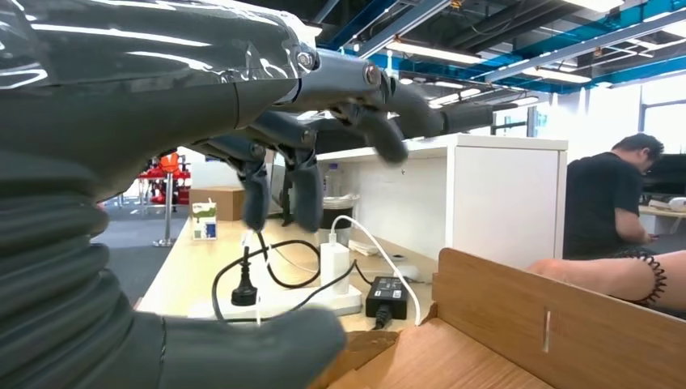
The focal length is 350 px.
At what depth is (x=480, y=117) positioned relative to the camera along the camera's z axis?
50.3cm
